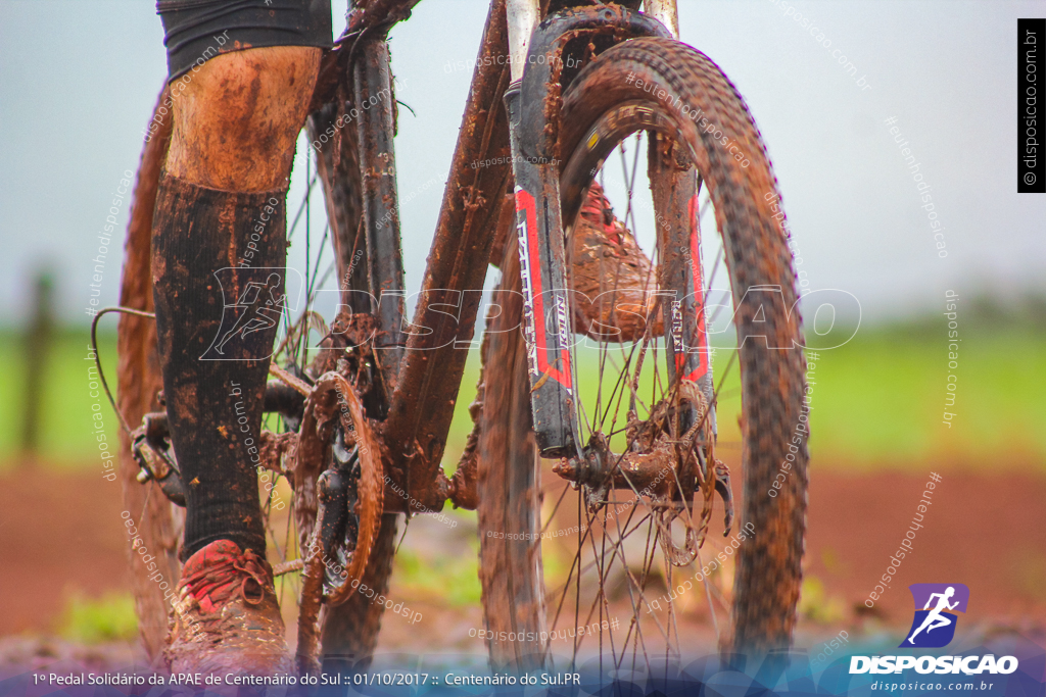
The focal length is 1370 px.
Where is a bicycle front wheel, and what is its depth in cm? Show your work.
Pixel: (652, 388)
Endpoints: (630, 659), (683, 48)
Size in the image = sqrt((683 - 630)^2 + (659 - 48)^2) = 613 px
Actual size ≈ 68.4 cm
Depth = focal length * actual size / size in the image = 1370 * 68.4 / 613 = 152.9 cm
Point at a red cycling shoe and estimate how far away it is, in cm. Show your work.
Pixel: (227, 615)
Endpoints: (219, 540), (233, 671)
Size in the image = sqrt((233 - 219)^2 + (671 - 540)^2) = 132 px
Actual size ≈ 16.4 cm
Depth = focal length * actual size / size in the image = 1370 * 16.4 / 132 = 170.2 cm
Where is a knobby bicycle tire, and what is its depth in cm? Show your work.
Pixel: (756, 361)
Endpoints: (541, 659), (699, 53)
Size in the image = sqrt((699 - 541)^2 + (659 - 53)^2) = 626 px
Actual size ≈ 60.9 cm
Depth = focal length * actual size / size in the image = 1370 * 60.9 / 626 = 133.3 cm
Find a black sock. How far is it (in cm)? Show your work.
Pixel: (225, 365)
Endpoints: (216, 190), (219, 538)
Size in the image = sqrt((219 - 216)^2 + (538 - 190)^2) = 348 px
Actual size ≈ 44.0 cm
Depth = focal length * actual size / size in the image = 1370 * 44.0 / 348 = 173.2 cm
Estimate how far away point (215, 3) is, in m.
1.661
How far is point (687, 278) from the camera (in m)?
1.534
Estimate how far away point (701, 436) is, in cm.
148.3
